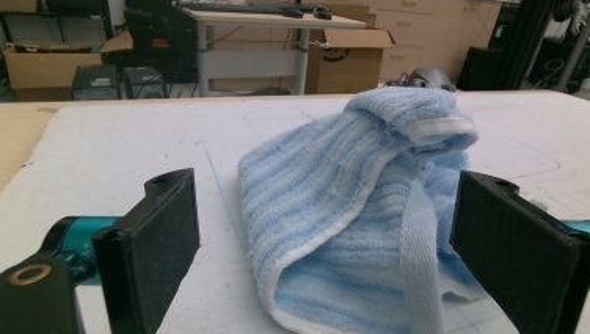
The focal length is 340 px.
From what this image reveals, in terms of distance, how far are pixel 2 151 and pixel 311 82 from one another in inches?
95.56

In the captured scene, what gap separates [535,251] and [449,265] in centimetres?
11.4

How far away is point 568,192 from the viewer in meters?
0.286

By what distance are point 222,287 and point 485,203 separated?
0.411 ft

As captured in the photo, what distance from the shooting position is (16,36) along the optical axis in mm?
2355

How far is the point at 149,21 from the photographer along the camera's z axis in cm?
230.8

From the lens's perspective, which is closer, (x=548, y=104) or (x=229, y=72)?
(x=548, y=104)

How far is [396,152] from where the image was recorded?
0.164m

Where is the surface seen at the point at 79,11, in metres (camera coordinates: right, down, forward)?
(-1.496, -1.076, 2.346)

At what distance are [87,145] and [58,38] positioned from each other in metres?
2.783

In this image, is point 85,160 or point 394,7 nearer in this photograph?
point 85,160

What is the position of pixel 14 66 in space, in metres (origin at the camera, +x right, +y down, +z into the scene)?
(-1.607, -0.576, 1.932)

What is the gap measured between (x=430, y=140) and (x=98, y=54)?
7.886ft

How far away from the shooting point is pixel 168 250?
0.080 metres

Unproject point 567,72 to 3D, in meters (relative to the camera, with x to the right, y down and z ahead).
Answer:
(2.334, -0.807, 2.933)

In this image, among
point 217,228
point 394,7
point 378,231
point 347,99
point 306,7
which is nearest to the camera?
point 378,231

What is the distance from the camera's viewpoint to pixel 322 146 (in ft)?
0.663

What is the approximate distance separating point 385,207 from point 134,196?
0.163m

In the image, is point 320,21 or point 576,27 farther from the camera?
point 576,27

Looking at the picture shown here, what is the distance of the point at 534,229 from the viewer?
70 mm

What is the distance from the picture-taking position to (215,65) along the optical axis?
190.3 centimetres

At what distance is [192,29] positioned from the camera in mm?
2368

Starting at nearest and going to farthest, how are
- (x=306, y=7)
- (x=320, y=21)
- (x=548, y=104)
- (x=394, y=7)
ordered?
(x=548, y=104)
(x=320, y=21)
(x=306, y=7)
(x=394, y=7)
